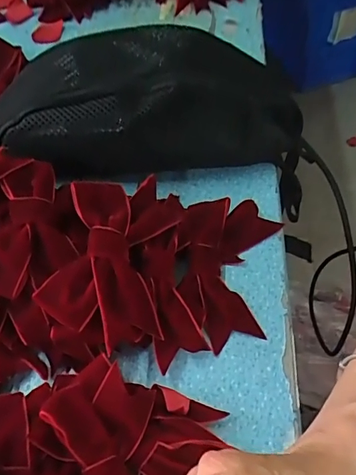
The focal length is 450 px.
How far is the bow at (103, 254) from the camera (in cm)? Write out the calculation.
Edges: (71, 183), (113, 348)
Actual size ≈ 12.4 cm
Size in pixels = √((113 − 71)² + (348 − 183)²) = 170 px
Distance from the camera = focal length × actual size / size in pixels = 450 × 12.4 / 170 = 32.8 cm
